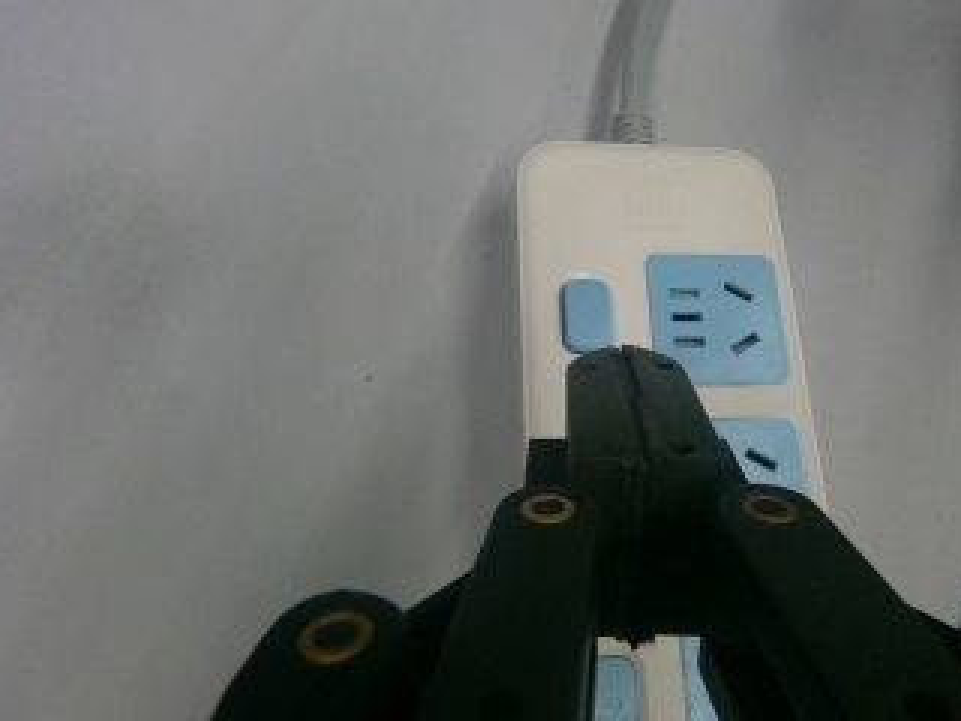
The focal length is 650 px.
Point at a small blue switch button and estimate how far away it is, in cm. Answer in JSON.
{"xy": [584, 295], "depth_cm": 15.9}
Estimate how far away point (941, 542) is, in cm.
18.5
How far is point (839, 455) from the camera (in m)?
0.19
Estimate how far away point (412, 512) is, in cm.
16.9
